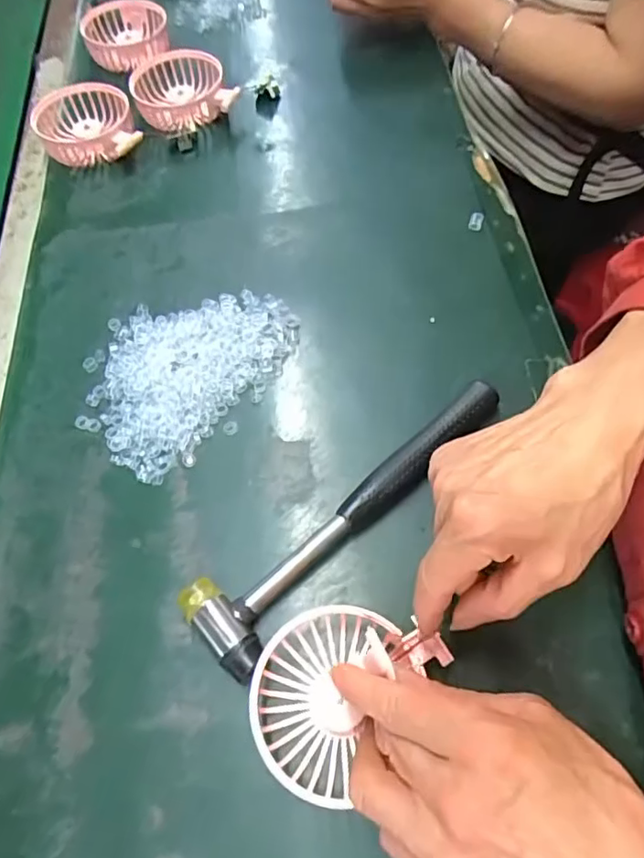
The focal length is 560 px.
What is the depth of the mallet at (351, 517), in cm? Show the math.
Endpoints: (482, 382), (219, 665)
Real size ≈ 23.8 cm
Size in pixels = √((482 - 219)² + (665 - 382)²) = 386 px
Distance from the camera = focal length × real size / size in pixels = 560 × 23.8 / 386 = 34.5 cm
